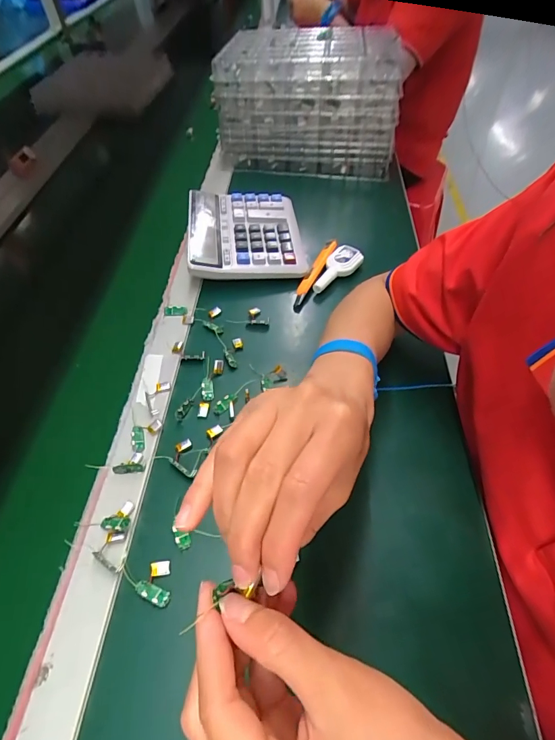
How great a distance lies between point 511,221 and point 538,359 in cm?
10.3

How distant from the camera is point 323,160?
2.268 feet

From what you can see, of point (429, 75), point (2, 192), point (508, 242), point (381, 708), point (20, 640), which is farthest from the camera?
point (2, 192)

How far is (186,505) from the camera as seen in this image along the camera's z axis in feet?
0.61

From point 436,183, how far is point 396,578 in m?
1.13

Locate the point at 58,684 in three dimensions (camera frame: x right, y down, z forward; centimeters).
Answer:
(-15.4, 22.0, 28.6)

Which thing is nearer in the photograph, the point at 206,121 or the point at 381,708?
the point at 381,708

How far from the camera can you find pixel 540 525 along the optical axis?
11.59 inches

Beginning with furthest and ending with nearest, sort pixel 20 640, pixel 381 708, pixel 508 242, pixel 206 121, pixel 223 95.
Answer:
1. pixel 206 121
2. pixel 223 95
3. pixel 20 640
4. pixel 508 242
5. pixel 381 708

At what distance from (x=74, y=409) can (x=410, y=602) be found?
1448 millimetres

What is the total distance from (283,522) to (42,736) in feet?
0.84

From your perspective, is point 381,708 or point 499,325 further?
point 499,325

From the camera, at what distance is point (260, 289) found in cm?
54.3

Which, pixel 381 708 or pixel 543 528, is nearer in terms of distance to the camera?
pixel 381 708

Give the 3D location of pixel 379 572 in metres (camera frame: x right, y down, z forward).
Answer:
(0.083, 0.164, 0.330)

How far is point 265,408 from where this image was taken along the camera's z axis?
0.20 m

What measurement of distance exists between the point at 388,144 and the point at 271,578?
0.68m

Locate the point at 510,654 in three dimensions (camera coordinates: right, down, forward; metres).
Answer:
(0.167, 0.204, 0.293)

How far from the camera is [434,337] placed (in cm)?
37.1

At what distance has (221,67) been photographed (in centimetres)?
62.9

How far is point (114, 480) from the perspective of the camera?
38.2 cm

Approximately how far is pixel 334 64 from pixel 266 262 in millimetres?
343

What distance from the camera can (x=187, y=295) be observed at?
1.734 ft
